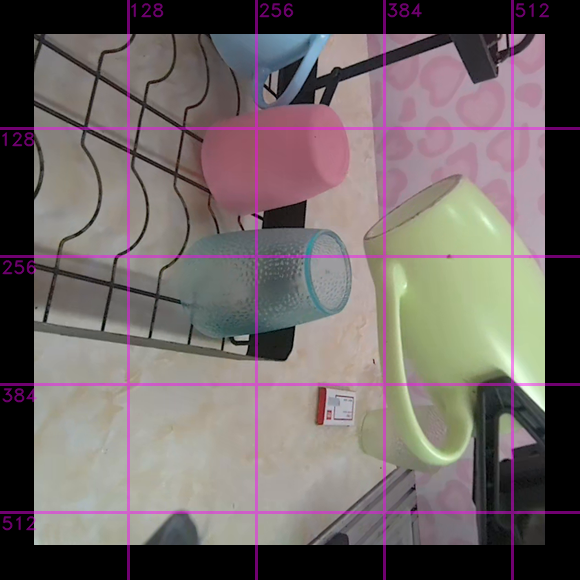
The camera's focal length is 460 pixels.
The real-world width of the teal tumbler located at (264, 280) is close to 7.1cm.
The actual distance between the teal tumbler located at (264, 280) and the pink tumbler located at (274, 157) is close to 9.4cm.
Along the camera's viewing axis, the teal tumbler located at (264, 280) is 32.1cm out.
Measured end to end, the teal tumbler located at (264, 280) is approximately 13.4cm.
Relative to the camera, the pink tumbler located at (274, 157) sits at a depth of 35.3cm.
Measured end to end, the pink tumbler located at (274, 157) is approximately 12.2cm.
